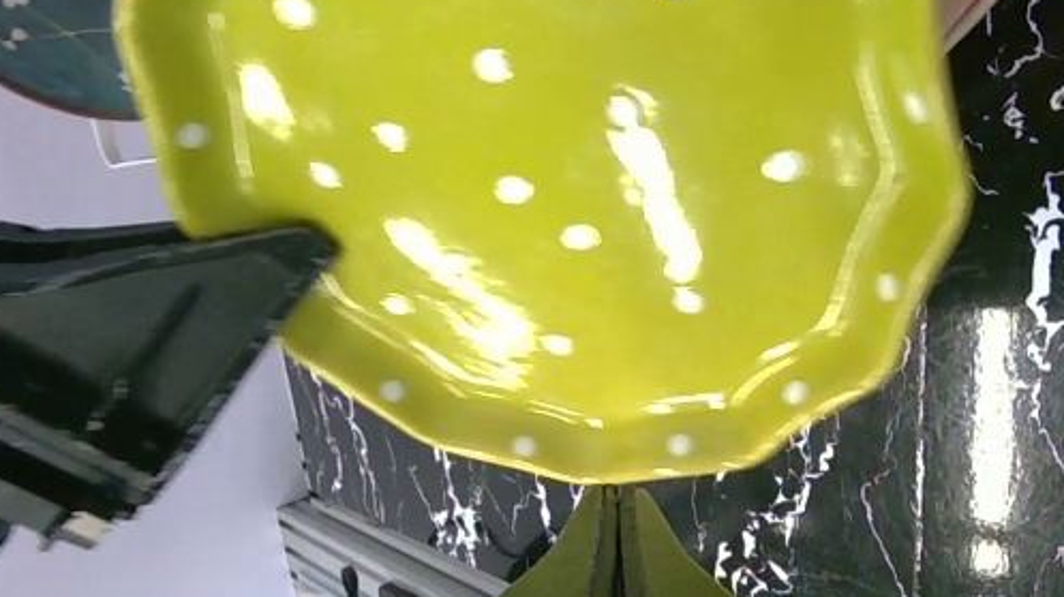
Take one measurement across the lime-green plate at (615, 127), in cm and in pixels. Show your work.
Real size ~ 19.0 cm
Edges: (163, 175), (964, 175)
Size in the image = 964 - 163 = 801 px
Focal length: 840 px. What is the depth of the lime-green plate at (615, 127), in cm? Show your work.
Depth = focal length * real size / size in the image = 840 * 19.0 / 801 = 19.9 cm
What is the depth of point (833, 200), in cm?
19.2
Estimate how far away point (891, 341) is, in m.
0.20
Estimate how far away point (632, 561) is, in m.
0.10
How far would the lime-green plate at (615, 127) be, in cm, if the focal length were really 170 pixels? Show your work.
Depth = focal length * real size / size in the image = 170 * 19.0 / 801 = 4.0 cm
